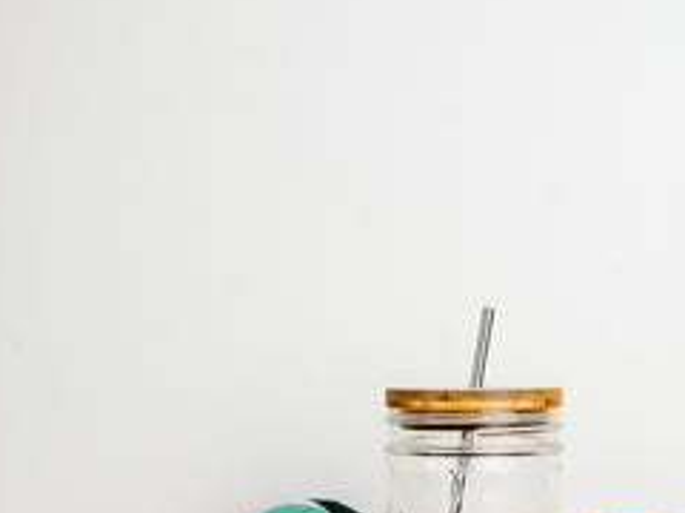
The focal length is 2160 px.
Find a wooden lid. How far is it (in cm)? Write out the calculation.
Location: (475, 400)
Opposite edges: (386, 400), (560, 400)
Size in the image = 560 - 386 = 174 px
Actual size: about 8.3 cm
Distance = focal length * actual size / size in the image = 2160 * 8.3 / 174 = 103.0 cm
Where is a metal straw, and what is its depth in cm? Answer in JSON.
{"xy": [466, 443], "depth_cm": 105.2}
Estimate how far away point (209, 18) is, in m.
1.226
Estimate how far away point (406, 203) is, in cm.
123.0
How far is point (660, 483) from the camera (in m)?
1.238
